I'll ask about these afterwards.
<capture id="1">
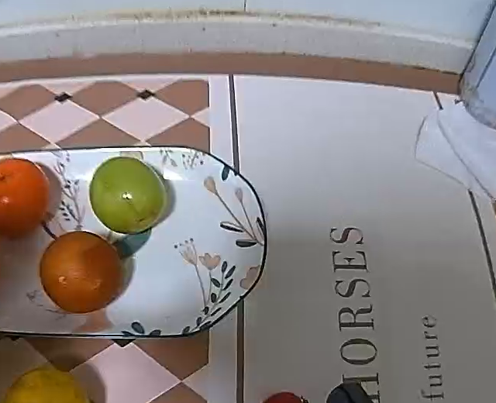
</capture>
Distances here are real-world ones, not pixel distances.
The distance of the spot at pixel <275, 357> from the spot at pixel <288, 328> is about 0.023m.
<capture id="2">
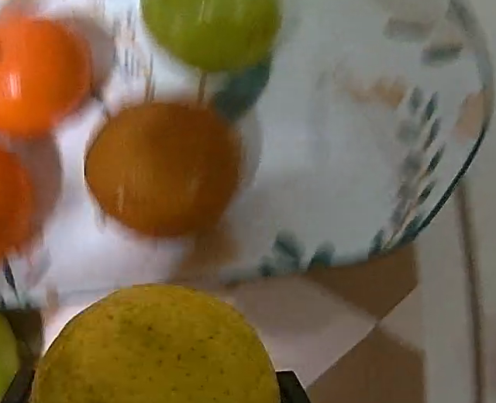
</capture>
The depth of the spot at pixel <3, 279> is 0.200m.
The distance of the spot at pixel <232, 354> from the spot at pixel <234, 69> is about 0.116m.
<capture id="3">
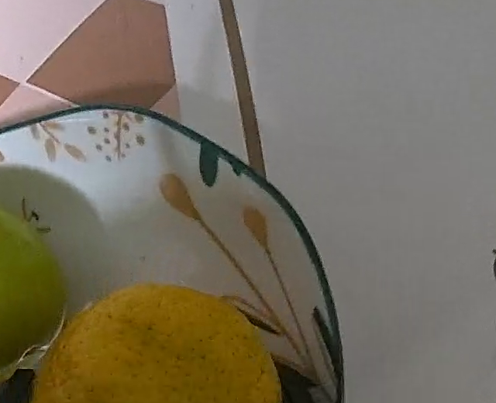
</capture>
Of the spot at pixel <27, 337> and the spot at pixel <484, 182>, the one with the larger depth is the spot at pixel <484, 182>.
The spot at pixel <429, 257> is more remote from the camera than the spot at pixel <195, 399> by 0.060m.
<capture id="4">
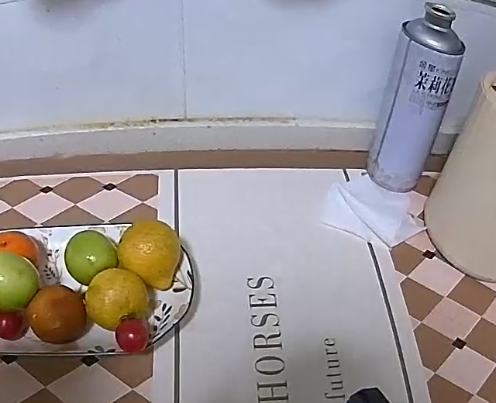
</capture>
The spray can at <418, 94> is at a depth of 0.522m.
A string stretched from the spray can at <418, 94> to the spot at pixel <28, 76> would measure 0.464m.
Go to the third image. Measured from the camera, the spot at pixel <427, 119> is 0.150m away.
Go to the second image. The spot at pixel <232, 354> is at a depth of 0.092m.
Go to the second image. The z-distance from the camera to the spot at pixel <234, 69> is 0.176m.
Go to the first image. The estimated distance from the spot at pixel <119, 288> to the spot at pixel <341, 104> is 0.283m.
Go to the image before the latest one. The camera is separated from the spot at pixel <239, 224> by 0.129m.
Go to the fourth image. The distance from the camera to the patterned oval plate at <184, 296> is 0.451m.
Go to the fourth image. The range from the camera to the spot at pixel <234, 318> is 0.465m.
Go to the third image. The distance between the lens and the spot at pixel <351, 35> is 0.157m.
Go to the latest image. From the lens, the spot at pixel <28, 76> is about 0.535m away.
